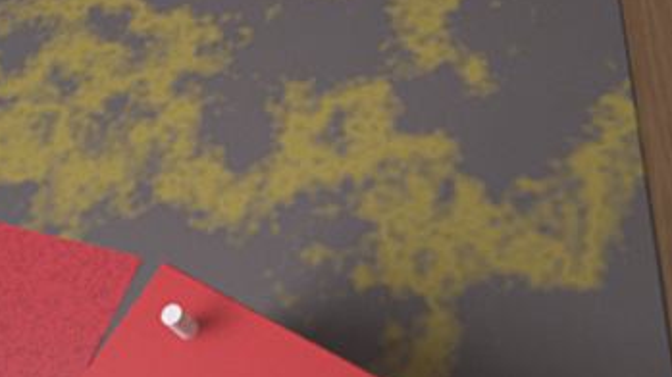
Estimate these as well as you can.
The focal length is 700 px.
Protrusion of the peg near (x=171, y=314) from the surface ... 0.01 m
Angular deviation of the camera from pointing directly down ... 32 degrees
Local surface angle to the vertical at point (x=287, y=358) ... 90 degrees
